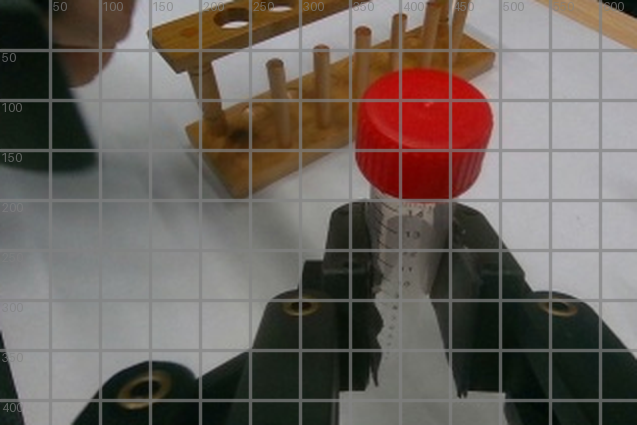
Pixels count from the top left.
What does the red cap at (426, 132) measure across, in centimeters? 1.6 centimetres.
